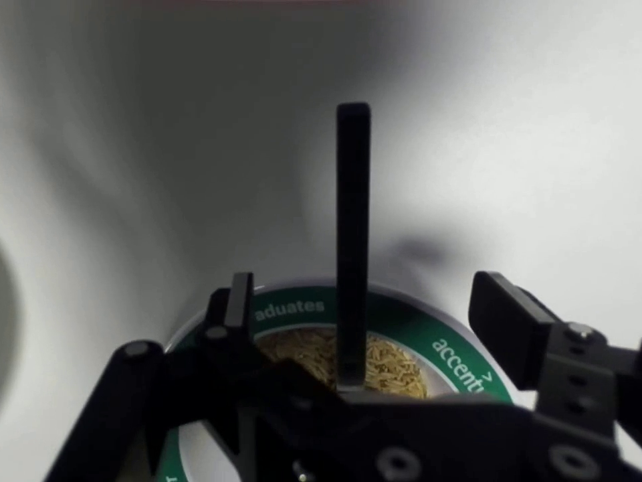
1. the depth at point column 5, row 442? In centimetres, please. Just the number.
26.9
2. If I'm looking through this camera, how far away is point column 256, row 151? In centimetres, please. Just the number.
21.0
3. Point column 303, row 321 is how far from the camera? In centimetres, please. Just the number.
18.1
